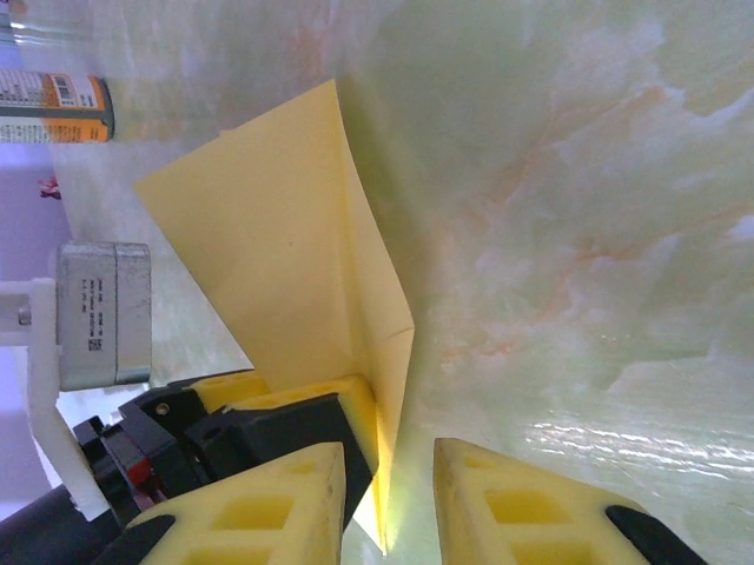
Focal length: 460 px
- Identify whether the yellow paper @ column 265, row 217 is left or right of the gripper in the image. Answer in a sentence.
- I'm going with left.
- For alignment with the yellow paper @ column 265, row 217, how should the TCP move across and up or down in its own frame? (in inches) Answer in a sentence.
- Aligning the claw with the yellow paper @ column 265, row 217 in the tool frame takes 1.8 inches to the left and 0.8 inches up.
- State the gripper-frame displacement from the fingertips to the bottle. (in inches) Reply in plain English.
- 10.1 inches to the left, 2.0 inches up and 11.8 inches forward in the gripper frame.
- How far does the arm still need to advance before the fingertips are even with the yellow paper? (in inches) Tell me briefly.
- 4.0 inches in the pointing direction.
